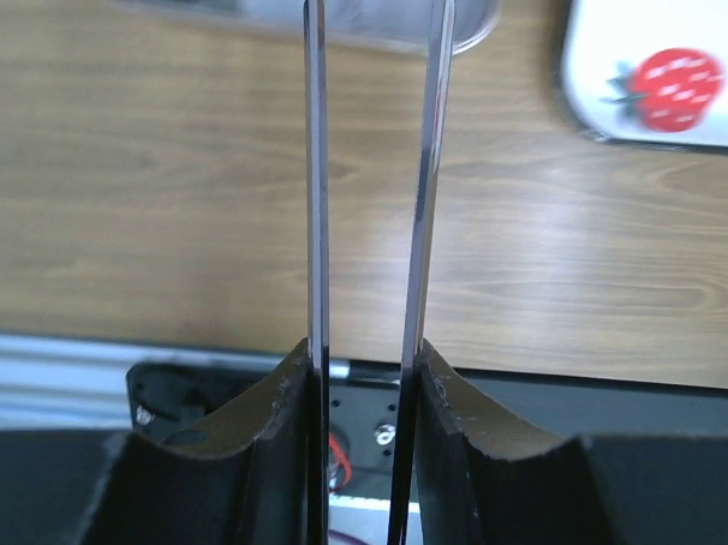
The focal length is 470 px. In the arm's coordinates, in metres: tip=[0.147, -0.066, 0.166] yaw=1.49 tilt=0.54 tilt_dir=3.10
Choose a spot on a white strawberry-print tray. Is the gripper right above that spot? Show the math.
White strawberry-print tray: pixel (656, 71)
Where the gripper would land: (372, 236)
Offset right in the picture ≈ 0.158 m
Offset up in the picture ≈ 0.095 m
Picture right, in the arm's axes = (cos(yaw), sin(yaw)) = (cos(1.49), sin(1.49)) = (0.081, 0.997)
Picture up, in the arm's axes = (-sin(yaw), cos(yaw)) = (-0.997, 0.081)
Move = offset right × picture right + offset up × picture up = 0.158 × (0.081, 0.997) + 0.095 × (-0.997, 0.081) = (-0.082, 0.165) m
Target = tip + move = (0.147, -0.066) + (-0.082, 0.165) = (0.065, 0.099) m
Length of the move = √((-0.082)² + 0.165²) = 0.184 m
Lined up (within 0.02 m)? 0.184 ≥ 0.02, so no
